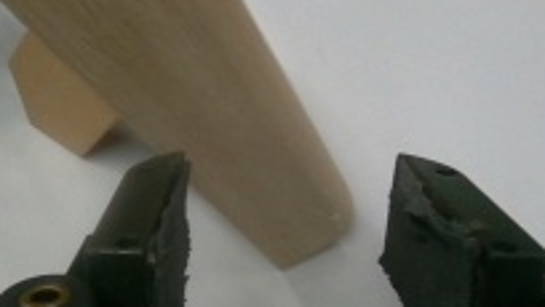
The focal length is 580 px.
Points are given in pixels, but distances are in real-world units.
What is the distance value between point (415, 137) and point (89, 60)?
14.0cm

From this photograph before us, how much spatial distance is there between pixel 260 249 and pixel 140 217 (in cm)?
9.0

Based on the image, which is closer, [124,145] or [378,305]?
[378,305]

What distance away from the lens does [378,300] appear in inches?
6.58

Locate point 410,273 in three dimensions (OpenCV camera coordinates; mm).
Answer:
(21, 19, 91)

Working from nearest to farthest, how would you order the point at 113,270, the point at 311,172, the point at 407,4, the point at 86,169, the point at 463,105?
the point at 113,270 → the point at 311,172 → the point at 86,169 → the point at 463,105 → the point at 407,4

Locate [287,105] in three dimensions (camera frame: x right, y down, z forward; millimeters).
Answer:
(3, -10, 126)

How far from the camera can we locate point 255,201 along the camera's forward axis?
0.14 m

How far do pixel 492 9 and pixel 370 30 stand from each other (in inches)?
2.19

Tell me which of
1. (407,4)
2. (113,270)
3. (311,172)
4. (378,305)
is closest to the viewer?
(113,270)

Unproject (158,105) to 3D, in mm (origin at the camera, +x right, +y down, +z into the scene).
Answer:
(-21, -9, 106)

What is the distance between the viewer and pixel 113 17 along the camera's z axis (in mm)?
90

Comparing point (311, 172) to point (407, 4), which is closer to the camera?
point (311, 172)

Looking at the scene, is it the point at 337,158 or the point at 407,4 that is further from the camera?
the point at 407,4

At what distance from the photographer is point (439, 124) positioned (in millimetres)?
213

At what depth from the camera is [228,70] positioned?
0.11 m

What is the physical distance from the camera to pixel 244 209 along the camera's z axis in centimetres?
14.3

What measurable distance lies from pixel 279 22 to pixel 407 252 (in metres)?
0.18

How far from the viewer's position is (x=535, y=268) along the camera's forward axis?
7.2cm

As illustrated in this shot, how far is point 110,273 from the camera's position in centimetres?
6.9

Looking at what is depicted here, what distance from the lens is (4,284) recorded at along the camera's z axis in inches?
6.62

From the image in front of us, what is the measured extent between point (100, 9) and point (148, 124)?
20mm

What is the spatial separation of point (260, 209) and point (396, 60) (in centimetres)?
11.6
